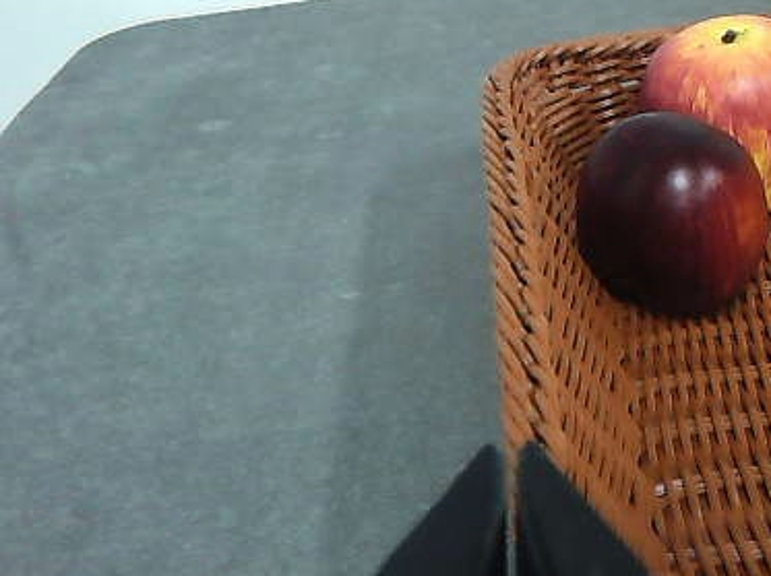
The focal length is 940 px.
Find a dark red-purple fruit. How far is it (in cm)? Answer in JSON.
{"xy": [672, 199], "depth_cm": 29.4}
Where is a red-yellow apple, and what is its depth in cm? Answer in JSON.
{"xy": [736, 71], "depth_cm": 33.2}
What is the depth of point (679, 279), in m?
0.305
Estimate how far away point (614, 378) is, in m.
0.286
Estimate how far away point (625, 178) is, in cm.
30.2
